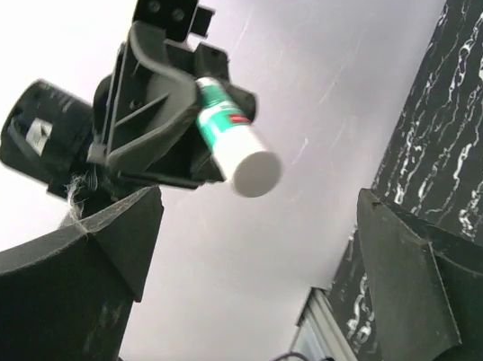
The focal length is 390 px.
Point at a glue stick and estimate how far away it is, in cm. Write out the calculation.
Location: (248, 162)
Endpoints: (211, 152), (250, 122)
Apparent span = √((250 - 211)² + (152 - 122)²) = 49 px
Actual span ≈ 1.8 cm
Distance = focal length · actual span / apparent span = 390 · 1.8 / 49 = 14.3 cm
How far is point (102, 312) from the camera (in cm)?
9.7
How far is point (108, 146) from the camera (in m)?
0.219
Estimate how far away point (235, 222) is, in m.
0.758
